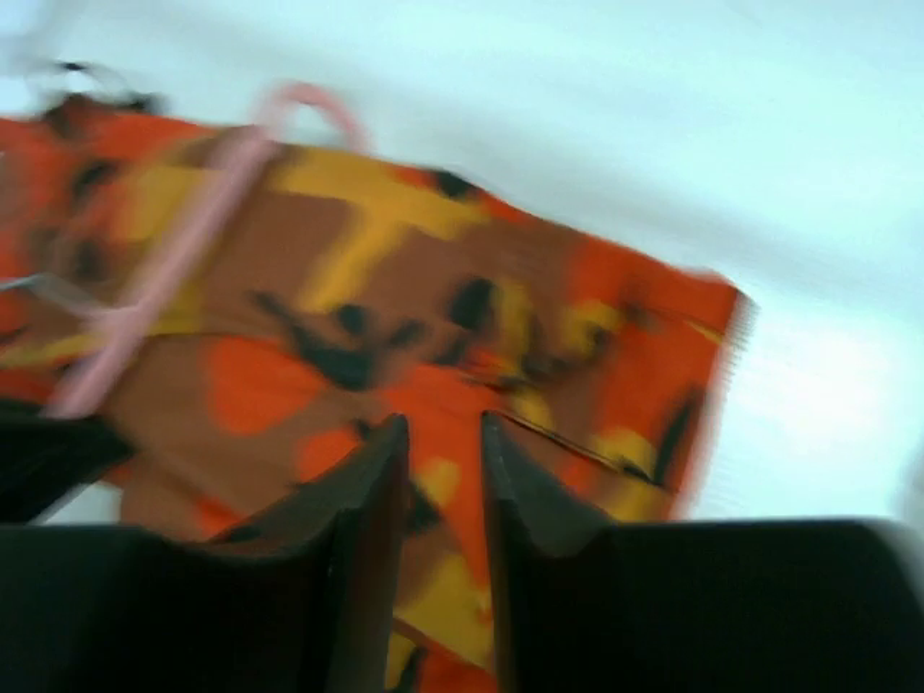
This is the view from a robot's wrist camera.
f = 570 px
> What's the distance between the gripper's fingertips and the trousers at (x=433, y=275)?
~0.126 metres.
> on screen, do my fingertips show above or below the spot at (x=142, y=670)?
Above.
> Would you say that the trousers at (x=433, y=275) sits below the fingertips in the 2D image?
No.
